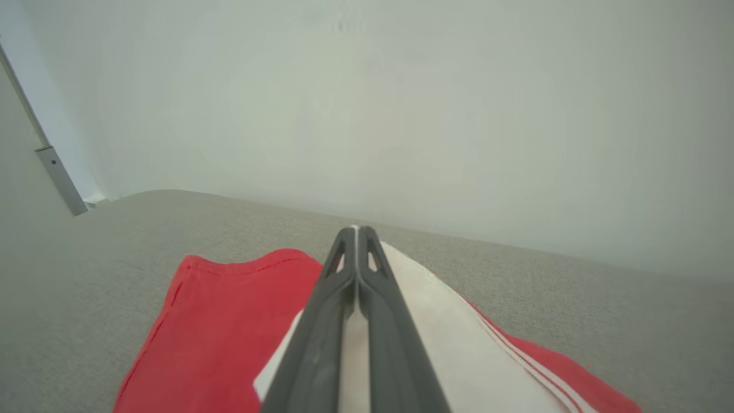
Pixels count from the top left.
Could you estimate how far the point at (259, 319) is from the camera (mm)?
Around 218 millimeters.
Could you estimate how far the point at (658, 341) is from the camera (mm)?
Around 199 millimeters.
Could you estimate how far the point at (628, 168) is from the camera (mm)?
Around 366 millimeters.
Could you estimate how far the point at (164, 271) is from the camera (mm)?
Around 284 millimeters.
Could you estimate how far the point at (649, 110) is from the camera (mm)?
Around 332 millimeters.
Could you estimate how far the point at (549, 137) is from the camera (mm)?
Around 387 millimeters.
